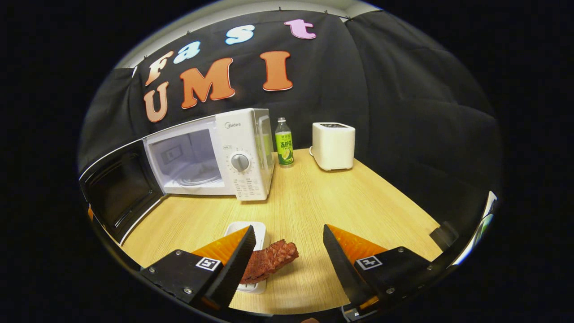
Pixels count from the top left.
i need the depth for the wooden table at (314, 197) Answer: 0.355 m
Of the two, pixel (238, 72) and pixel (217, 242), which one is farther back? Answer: Pixel (238, 72)
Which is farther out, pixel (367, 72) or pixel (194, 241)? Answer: Pixel (367, 72)
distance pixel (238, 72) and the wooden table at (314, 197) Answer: 0.758 m
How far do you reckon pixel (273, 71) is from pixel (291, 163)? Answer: 0.553 m
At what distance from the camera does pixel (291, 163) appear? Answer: 0.552 m
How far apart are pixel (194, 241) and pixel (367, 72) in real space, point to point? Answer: 1.114 m
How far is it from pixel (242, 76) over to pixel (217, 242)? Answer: 0.796 m
